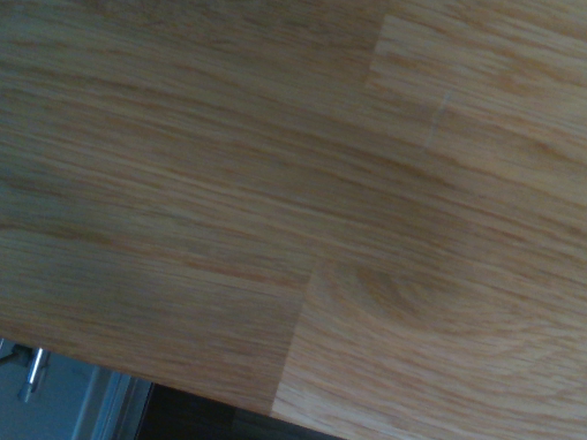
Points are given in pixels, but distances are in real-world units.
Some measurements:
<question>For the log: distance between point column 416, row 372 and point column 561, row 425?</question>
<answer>4.7 cm.</answer>
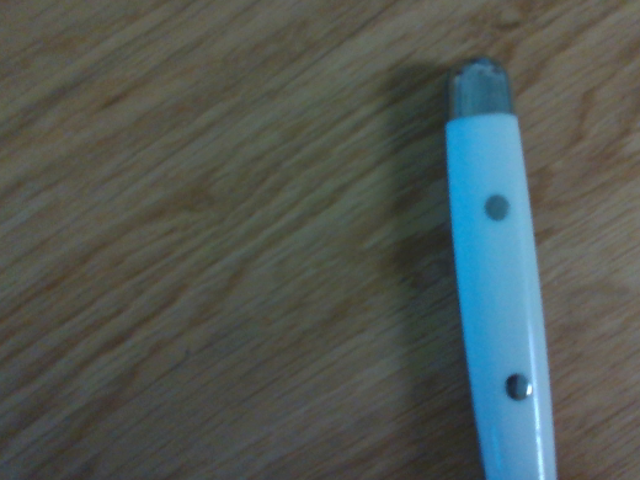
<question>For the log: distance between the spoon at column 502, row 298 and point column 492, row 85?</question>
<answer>4.2 cm.</answer>
